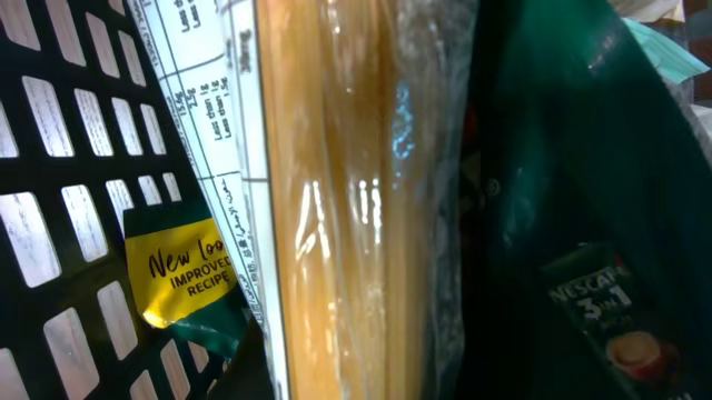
Seen from the camera, of pixel (104, 29) and pixel (28, 52) the further one is pixel (104, 29).
A string stretched from pixel (28, 52) to pixel (104, 29) would measure 4.7cm.
